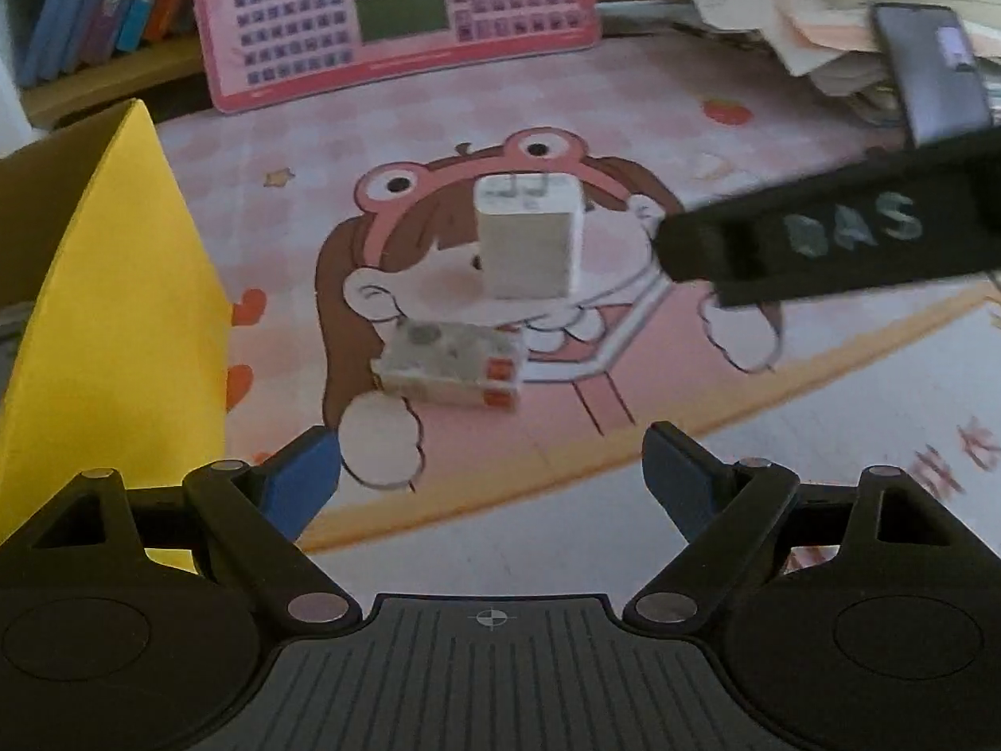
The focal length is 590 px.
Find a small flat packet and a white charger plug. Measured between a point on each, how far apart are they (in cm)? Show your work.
Small flat packet: at (449, 363), depth ≈ 22.8 cm
White charger plug: at (529, 238), depth ≈ 24.3 cm
Gap across the image ≈ 5.9 cm
Depth gap = 24.3 - 22.8 = 1.5 cm
Straight-line distance = √(gap across the image² + depth gap²) = √(5.9² + 1.5²) = 6.1 cm
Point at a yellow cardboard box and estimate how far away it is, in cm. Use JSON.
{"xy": [111, 315], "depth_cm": 14.9}
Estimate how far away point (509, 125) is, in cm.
37.8
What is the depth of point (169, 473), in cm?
16.2
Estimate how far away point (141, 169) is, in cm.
18.5
